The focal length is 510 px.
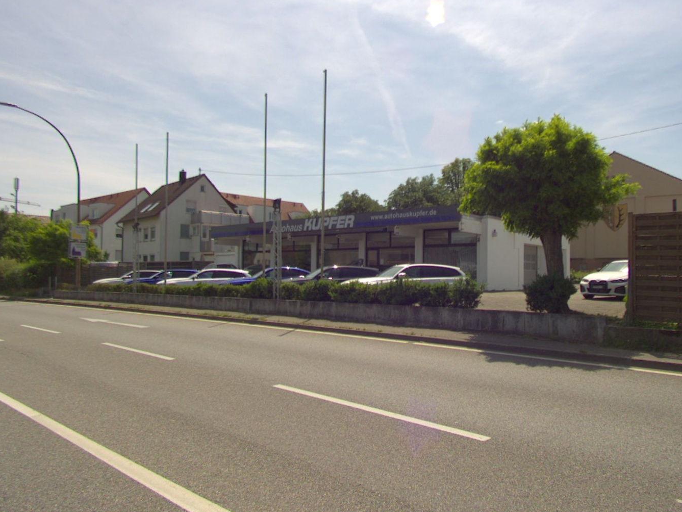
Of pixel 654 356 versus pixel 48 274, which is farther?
pixel 48 274

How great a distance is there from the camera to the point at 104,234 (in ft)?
230

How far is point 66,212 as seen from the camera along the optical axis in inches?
3025

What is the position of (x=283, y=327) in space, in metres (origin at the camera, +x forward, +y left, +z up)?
(12.96, 1.42, -1.76)

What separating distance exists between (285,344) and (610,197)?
7.02 m

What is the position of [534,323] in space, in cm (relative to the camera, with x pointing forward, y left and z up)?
(952, -372, -126)

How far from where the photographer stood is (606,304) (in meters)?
16.3

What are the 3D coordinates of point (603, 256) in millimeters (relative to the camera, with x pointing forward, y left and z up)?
(50764, -27041, -11)

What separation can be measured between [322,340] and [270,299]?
5.87m

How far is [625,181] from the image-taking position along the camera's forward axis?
9.71m

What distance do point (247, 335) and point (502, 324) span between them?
5.71 metres

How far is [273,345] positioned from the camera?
32.9 ft

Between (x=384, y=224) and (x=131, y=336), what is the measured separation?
1562cm

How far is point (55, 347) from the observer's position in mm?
10409

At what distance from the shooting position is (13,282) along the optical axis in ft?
114

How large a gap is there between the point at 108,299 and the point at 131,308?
4.24 metres

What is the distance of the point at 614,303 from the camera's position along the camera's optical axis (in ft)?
54.9

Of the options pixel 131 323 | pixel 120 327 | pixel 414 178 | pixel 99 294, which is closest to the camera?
pixel 120 327

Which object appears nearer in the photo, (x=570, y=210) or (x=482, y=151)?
(x=570, y=210)

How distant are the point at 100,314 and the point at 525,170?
1678cm

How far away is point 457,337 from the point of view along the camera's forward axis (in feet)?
31.7

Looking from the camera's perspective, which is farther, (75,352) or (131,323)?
(131,323)

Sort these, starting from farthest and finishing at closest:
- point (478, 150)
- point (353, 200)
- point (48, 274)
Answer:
point (353, 200)
point (48, 274)
point (478, 150)
